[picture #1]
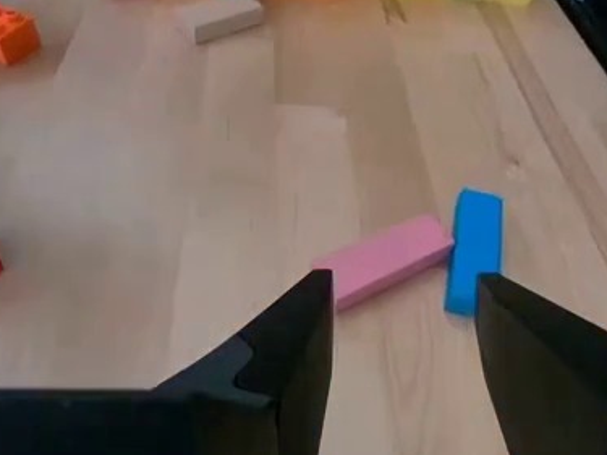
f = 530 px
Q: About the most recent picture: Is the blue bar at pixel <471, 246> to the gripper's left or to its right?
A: Right.
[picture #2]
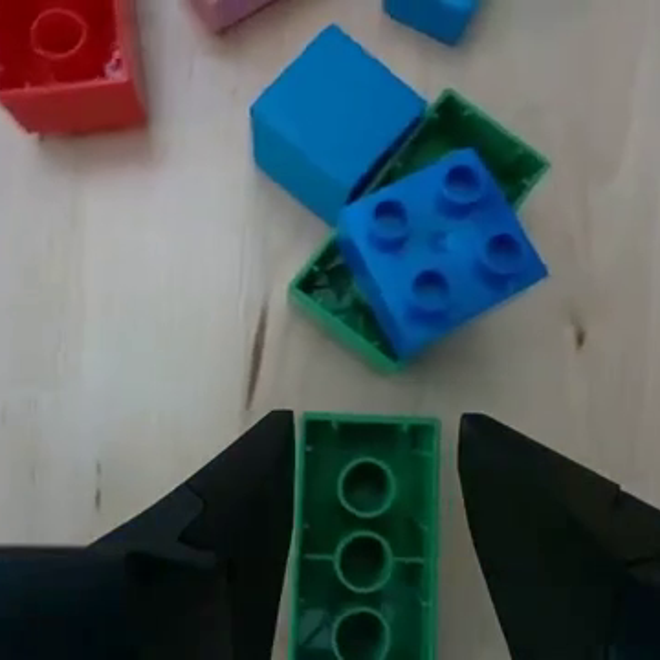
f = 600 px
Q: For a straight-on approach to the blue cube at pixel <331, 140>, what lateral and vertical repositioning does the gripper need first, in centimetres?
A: 1 centimetre left, 5 centimetres up.
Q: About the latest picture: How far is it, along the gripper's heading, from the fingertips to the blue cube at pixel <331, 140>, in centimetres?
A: 4 centimetres.
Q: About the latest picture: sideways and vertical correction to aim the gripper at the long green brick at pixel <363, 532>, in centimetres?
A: 0 centimetres right, 3 centimetres down.
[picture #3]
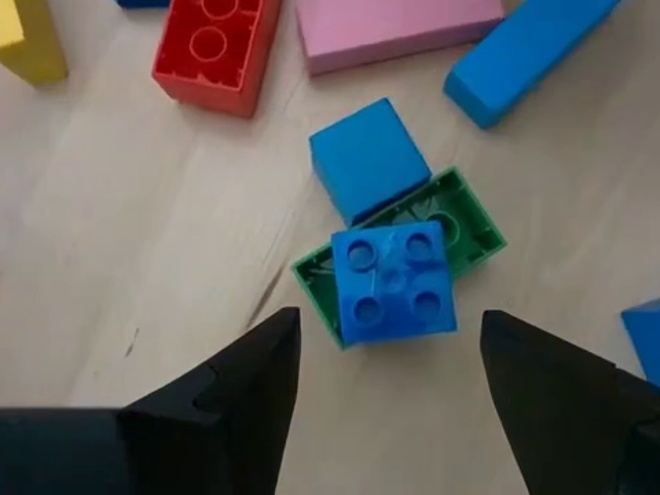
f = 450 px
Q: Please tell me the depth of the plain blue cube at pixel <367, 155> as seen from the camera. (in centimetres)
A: 14 centimetres.
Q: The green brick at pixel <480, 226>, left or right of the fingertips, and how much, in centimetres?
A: 4 centimetres right.
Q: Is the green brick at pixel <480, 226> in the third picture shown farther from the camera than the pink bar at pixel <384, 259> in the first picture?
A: No.
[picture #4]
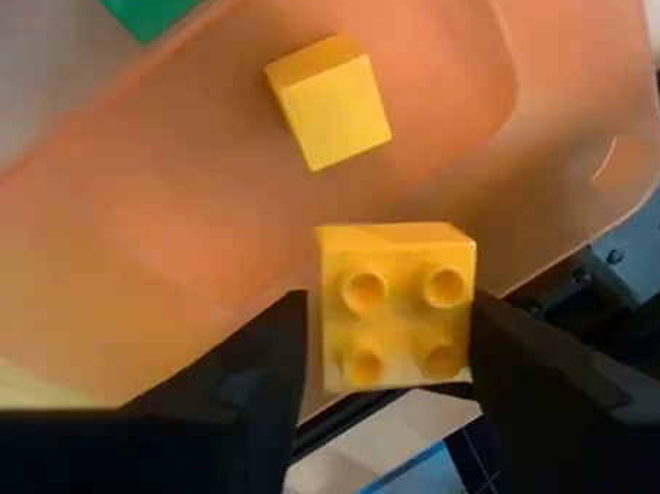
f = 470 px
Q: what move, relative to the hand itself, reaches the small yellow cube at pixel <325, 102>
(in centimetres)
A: 2 centimetres left, 4 centimetres up, 5 centimetres forward.
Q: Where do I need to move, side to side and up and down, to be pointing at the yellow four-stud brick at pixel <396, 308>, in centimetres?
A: 0 centimetres left, 1 centimetre up.
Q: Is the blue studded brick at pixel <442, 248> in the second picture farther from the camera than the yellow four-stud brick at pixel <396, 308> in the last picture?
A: Yes.
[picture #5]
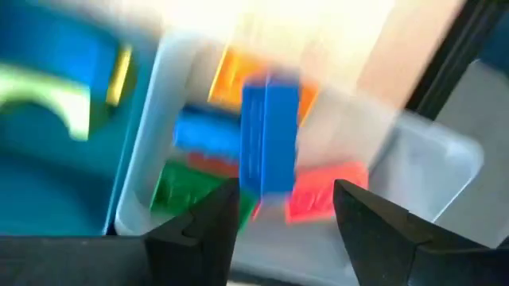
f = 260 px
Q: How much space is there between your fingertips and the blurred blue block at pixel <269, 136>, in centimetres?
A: 3 centimetres.
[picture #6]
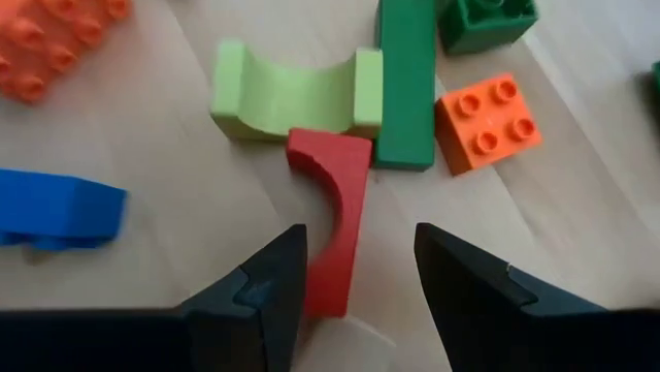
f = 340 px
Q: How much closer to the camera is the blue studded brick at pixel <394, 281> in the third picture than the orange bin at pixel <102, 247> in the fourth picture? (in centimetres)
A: 7 centimetres.
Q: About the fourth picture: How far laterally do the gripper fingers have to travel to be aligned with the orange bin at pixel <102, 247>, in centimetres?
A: 11 centimetres left.
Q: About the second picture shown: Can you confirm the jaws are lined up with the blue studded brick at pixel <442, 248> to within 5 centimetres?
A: Yes.
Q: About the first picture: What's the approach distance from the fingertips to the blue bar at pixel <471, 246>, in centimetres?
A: 15 centimetres.
